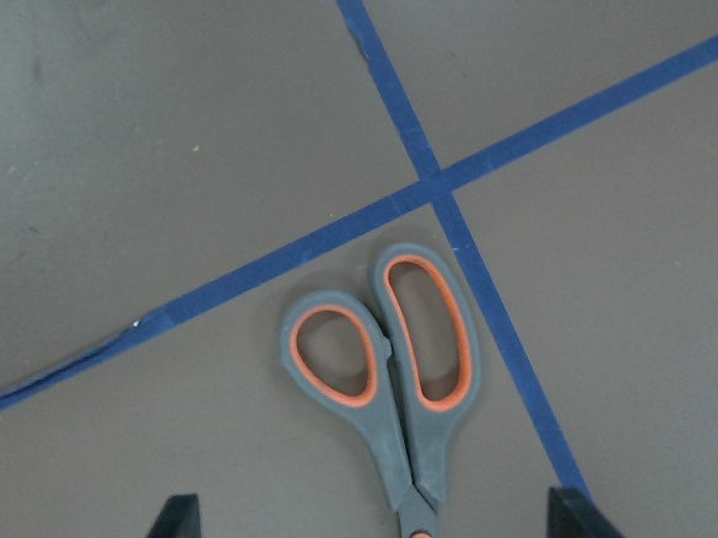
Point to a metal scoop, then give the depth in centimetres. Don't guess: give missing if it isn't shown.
missing
